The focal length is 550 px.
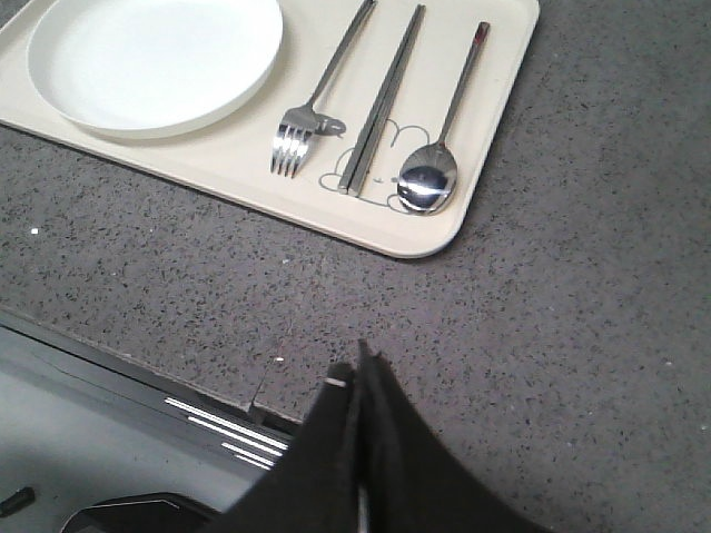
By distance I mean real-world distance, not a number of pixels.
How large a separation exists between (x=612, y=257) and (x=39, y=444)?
45.34 inches

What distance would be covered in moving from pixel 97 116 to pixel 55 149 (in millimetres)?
36

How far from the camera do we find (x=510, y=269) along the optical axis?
1.067 feet

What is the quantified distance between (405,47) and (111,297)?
27.3 cm

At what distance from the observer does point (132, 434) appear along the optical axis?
1.105 m

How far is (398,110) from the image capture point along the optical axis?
385 mm

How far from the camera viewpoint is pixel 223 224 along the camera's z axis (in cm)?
34.4

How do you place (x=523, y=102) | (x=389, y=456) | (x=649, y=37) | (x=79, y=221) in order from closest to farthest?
1. (x=389, y=456)
2. (x=79, y=221)
3. (x=523, y=102)
4. (x=649, y=37)

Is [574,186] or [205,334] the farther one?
[574,186]

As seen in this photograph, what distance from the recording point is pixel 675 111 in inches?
14.98

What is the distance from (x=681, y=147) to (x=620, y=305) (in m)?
0.131

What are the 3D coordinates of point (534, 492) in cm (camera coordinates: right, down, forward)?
(8.6, 10.9, 26.9)

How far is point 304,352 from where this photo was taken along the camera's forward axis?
304 mm

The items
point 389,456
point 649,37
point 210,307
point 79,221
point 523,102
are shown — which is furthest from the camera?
point 649,37

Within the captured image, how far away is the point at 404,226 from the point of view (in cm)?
33.9

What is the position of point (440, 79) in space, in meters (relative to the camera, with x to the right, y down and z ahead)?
(0.062, -0.136, 0.398)

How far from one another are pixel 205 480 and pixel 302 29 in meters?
0.903

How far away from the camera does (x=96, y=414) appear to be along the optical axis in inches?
44.28

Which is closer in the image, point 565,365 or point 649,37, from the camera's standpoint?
point 565,365

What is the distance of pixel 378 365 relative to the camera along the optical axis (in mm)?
112

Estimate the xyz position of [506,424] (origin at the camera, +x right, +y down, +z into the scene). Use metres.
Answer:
(0.077, 0.081, 0.284)

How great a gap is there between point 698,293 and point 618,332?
55 mm

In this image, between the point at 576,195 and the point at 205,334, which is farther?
the point at 576,195
